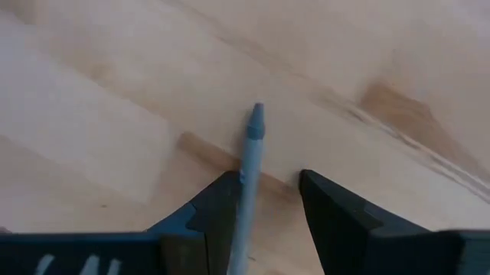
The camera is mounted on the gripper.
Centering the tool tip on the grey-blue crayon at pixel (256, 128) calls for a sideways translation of 0.3 in to the left.
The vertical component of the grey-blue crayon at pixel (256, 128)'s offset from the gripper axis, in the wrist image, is 1.0 in up.
